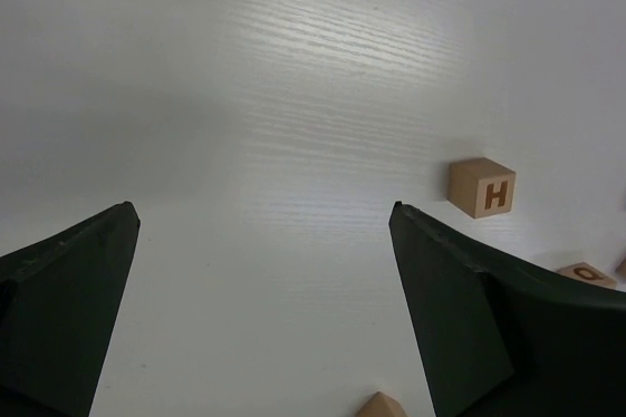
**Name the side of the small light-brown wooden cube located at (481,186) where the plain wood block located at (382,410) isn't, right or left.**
right

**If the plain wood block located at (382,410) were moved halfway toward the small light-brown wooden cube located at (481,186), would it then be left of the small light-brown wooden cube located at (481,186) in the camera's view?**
yes

